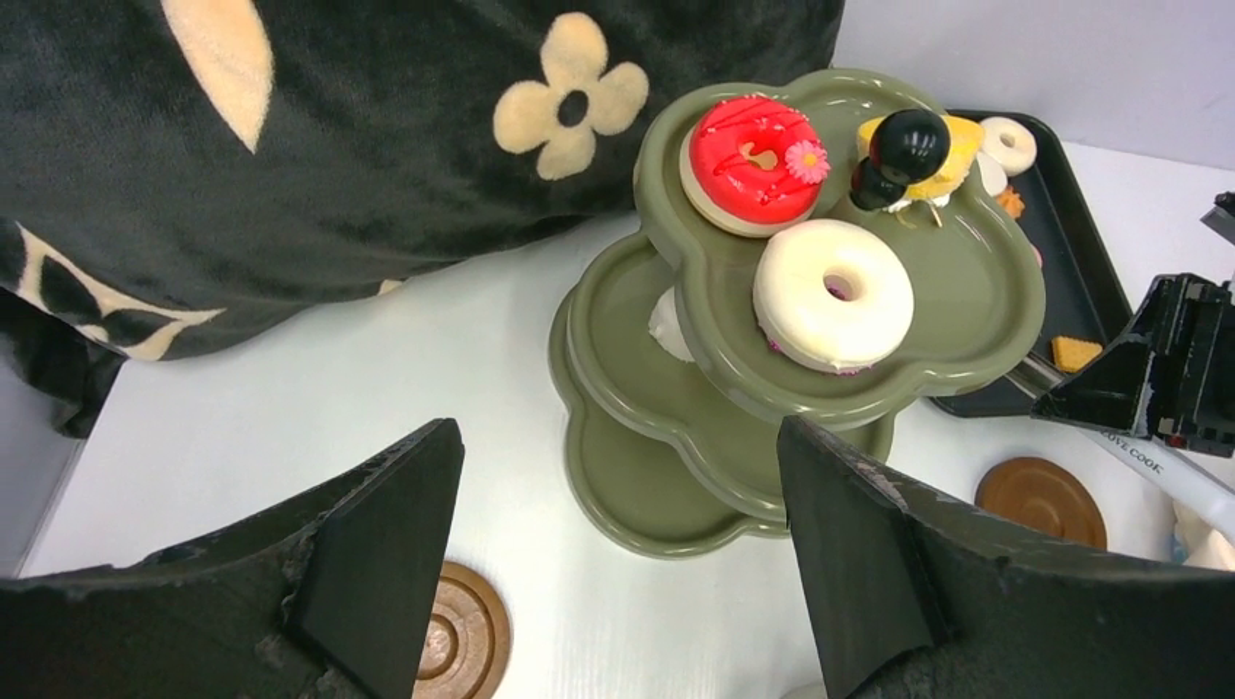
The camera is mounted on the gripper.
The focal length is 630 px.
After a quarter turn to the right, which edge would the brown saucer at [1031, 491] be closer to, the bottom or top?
bottom
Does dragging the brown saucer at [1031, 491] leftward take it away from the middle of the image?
no
